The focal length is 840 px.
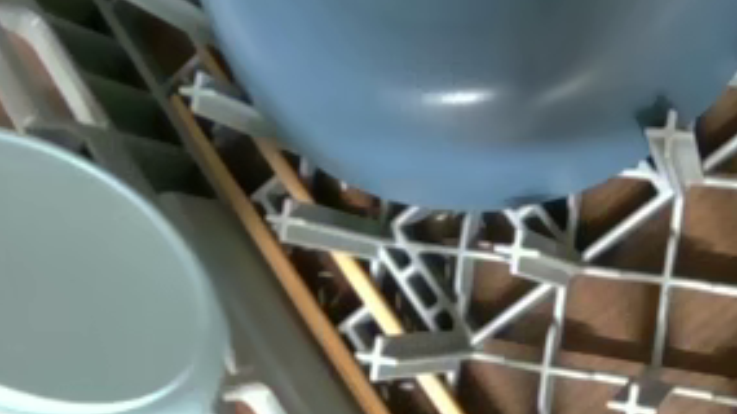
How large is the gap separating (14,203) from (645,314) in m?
0.210

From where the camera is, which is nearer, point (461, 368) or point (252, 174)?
point (461, 368)

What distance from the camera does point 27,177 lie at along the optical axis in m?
0.204

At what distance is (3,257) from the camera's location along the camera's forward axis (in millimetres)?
184

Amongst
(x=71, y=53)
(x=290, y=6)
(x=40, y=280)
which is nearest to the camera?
(x=40, y=280)

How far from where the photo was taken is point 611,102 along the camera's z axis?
9.05 inches

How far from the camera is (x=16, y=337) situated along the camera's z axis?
17.0 centimetres

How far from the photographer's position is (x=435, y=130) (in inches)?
9.40

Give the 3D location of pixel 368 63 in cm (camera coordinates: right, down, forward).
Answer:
(0.1, -4.0, 24.2)

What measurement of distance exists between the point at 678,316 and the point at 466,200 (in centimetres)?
9.6

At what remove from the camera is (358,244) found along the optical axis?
12.86 inches

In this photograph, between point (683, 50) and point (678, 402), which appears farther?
point (678, 402)

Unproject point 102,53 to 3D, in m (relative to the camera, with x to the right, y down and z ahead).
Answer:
(-0.109, -0.063, 0.373)

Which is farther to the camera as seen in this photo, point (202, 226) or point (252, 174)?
point (252, 174)

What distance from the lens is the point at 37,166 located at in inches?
8.19

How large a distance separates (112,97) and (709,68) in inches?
9.05

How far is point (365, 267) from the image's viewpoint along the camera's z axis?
1.093 feet

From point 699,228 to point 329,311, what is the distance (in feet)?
0.482

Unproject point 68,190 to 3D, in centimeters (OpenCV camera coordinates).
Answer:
(-7.0, -0.3, 20.9)

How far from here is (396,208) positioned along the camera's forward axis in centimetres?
33.3

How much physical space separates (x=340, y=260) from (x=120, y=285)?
140 millimetres

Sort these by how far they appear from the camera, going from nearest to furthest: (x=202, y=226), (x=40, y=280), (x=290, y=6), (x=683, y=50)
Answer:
(x=40, y=280), (x=683, y=50), (x=290, y=6), (x=202, y=226)

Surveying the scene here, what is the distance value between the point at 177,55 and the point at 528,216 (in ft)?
0.590
